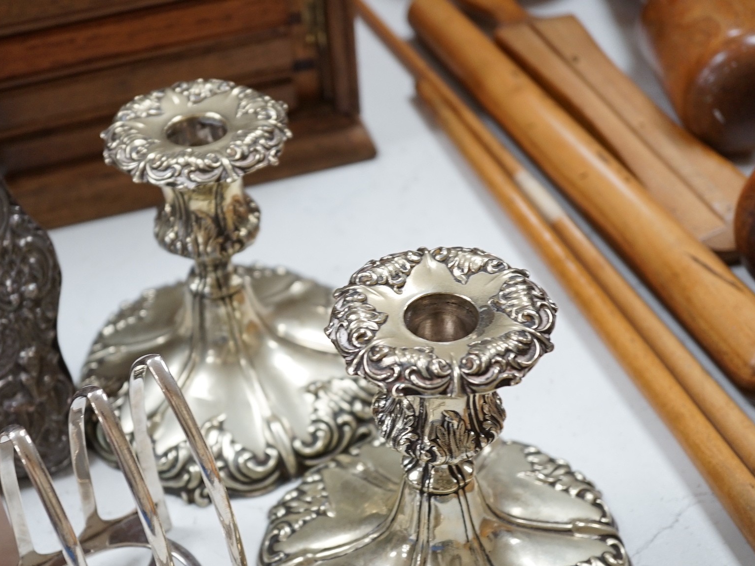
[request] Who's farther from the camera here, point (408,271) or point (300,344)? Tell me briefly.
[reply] Of point (408,271) and point (300,344), the more distant from the viewpoint is point (300,344).
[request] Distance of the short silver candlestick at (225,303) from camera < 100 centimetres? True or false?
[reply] true
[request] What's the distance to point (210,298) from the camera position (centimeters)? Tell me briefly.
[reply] Point (210,298) lies at roughly 61.8 centimetres from the camera.
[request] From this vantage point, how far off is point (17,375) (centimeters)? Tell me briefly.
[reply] Seen from the camera, point (17,375) lies at a depth of 59.7 centimetres.
